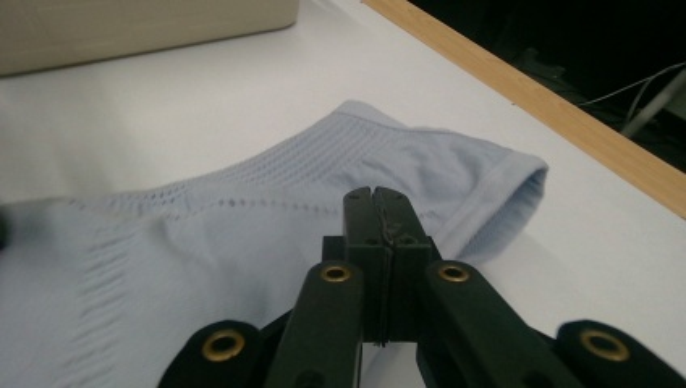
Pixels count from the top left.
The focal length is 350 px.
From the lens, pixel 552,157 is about 10.1 in away.
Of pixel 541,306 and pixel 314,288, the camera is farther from pixel 541,306.
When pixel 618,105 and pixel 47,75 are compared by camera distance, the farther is pixel 618,105.
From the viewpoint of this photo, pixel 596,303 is 7.2 in away.
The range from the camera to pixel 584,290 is 7.4 in.
